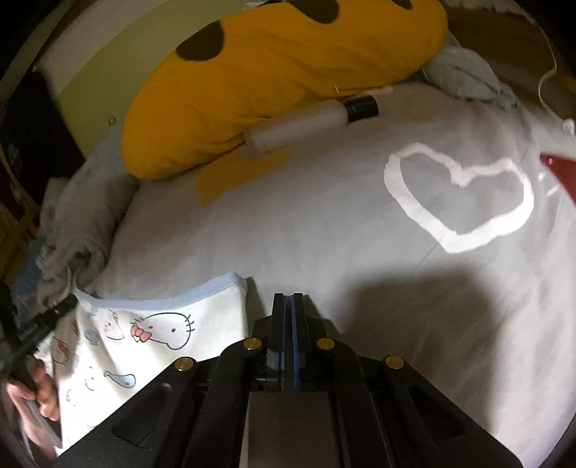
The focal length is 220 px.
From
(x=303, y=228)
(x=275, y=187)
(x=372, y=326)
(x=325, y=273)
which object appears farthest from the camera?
(x=275, y=187)

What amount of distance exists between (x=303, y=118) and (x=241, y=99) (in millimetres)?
82

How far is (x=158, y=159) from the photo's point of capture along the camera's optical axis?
0.251 metres

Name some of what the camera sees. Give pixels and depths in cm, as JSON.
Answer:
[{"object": "bed", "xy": [324, 216], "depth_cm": 14.9}]

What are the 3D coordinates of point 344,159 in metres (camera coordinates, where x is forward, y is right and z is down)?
(0.186, 0.051, -0.076)

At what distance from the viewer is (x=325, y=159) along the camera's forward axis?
0.197 metres

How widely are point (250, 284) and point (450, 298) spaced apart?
0.114m

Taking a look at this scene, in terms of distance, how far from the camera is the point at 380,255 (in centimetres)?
11.5

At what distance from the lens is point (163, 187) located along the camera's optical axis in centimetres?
30.0

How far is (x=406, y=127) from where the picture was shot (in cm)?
19.2

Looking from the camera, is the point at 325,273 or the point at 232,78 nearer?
the point at 325,273

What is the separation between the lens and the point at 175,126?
0.226 meters

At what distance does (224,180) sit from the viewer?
0.239 metres

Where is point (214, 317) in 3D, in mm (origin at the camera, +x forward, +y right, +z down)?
(116, -42, 43)

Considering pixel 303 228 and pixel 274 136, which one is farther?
pixel 274 136

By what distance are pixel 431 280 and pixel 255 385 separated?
9.3cm

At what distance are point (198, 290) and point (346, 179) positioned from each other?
0.136 meters

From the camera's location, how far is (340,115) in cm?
23.7
